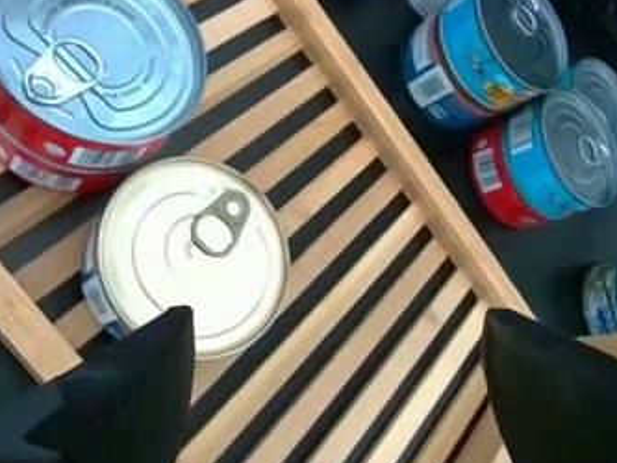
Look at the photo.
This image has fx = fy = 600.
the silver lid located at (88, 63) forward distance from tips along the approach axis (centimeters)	14.0
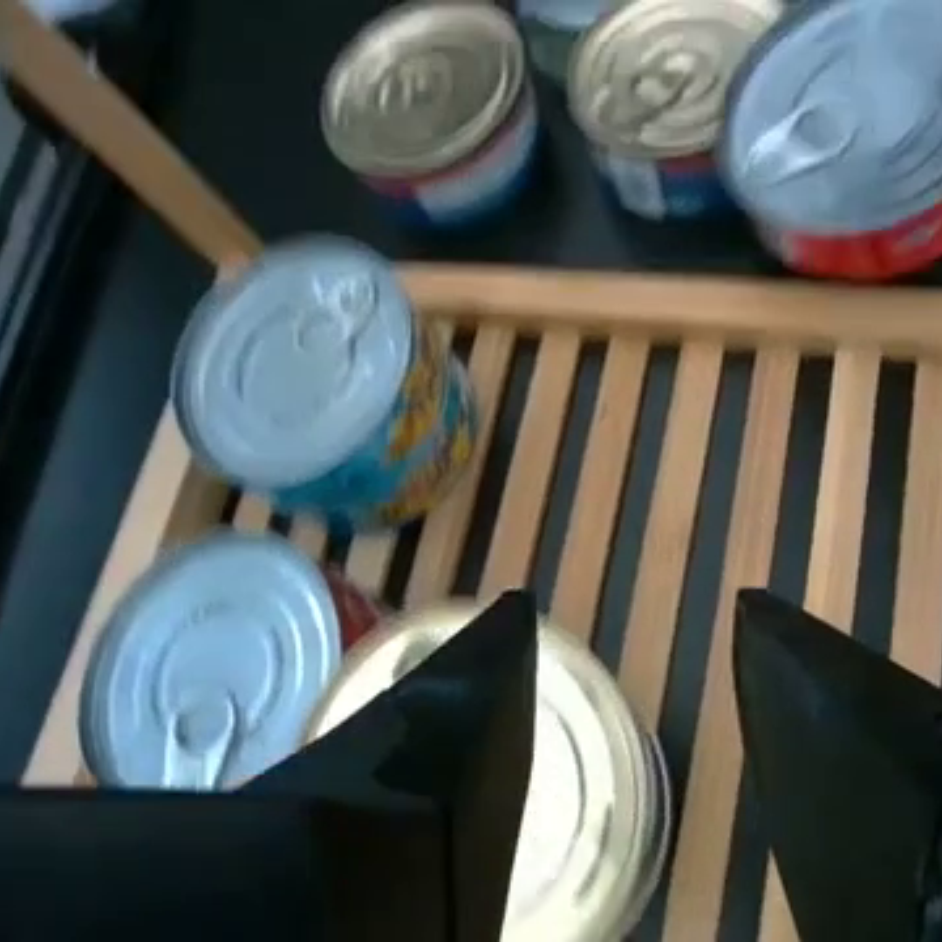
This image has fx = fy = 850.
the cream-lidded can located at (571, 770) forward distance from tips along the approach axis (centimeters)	8.8
